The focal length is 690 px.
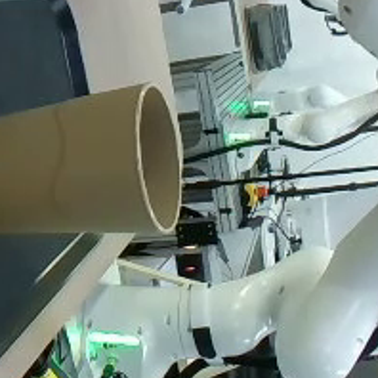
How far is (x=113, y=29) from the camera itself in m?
0.853

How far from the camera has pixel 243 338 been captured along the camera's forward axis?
3.003 feet

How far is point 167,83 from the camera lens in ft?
3.663

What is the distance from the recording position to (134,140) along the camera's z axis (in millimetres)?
357

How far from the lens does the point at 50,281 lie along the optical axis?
0.585 meters
